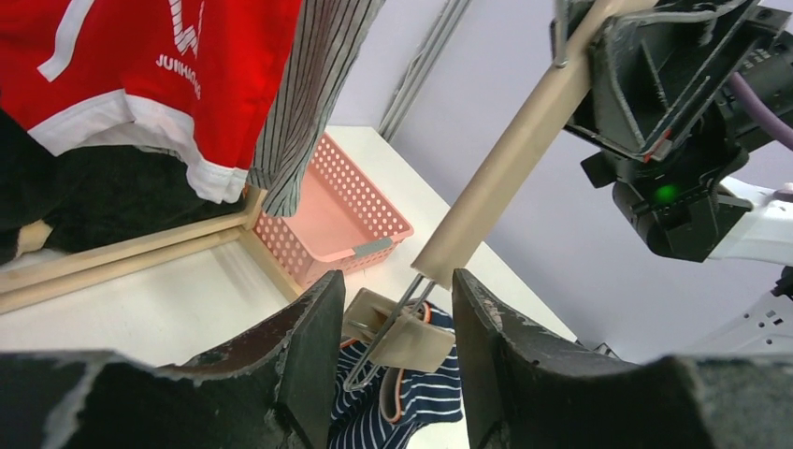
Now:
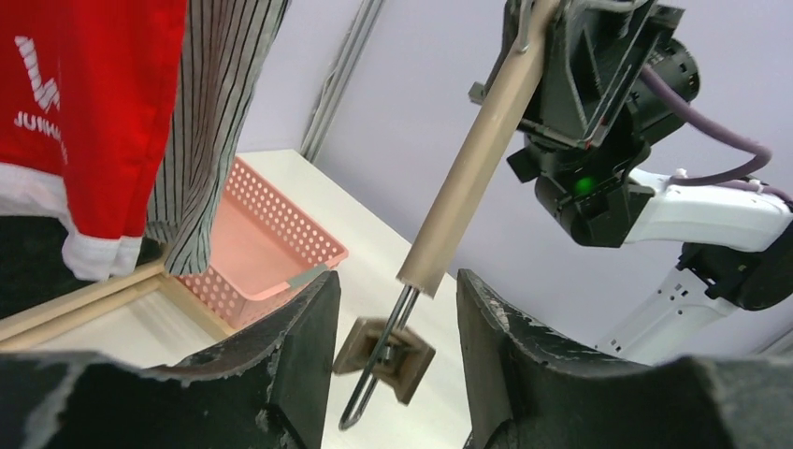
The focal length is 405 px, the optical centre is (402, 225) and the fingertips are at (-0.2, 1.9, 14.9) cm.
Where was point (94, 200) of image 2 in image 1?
[218, 131]
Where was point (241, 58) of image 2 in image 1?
[352, 20]
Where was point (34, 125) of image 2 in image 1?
[171, 66]
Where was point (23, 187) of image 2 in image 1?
[157, 119]
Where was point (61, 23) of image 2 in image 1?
out of view
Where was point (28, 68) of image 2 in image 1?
[173, 15]
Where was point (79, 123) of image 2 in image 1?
[213, 62]
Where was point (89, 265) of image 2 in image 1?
[209, 187]
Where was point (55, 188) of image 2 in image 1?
[181, 123]
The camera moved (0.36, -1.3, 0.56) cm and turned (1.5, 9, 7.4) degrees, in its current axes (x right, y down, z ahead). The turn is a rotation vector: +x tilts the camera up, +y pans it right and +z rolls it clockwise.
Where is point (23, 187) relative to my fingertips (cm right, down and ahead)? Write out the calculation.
Match in image 1: (157, 119)
Lens distortion: small
Without the rotation = (157, 119) rotated by (-1.5, -9, -7.4) degrees = (49, 159)
Parallax in y = 159 − 187 = -28 px
Pixels from centre = 159 − 225 = -66 px
Depth = (focal length × move down − pixels from centre × move ahead) / parallax = (405 × (-1.3) − (-66) × 0.56) / (-28) = (-526.5 − (-36.96)) / (-28) = -489.54 / (-28) = 17.5 cm
Right of the camera ≈ -16.6 cm
Down from the camera ≈ -1.7 cm
Offset = (right, down, depth) − fingertips = (-16.6, -1.7, 17.5) − (-0.2, 1.9, 14.9) = (-16.4, -3.6, 2.6) cm
Between the fingers? no
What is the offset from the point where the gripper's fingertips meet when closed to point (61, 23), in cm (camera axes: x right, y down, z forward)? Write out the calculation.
Match in image 1: out of view, so can't triangulate
Estimated depth ≈ 14.1 cm
Right of the camera = (x − centre x) × depth / focal length = (61 − 402) × 14.1 / 405 = -11.9 cm
Down from the camera = (y − centre y) × depth / focal length = (23 − 225) × 14.1 / 405 = -7.0 cm
Offset = (right, down, depth) − fingertips = (-11.9, -7.0, 14.1) − (-0.2, 1.9, 14.9) = (-11.7, -8.9, -0.8) cm
Between the fingers? no
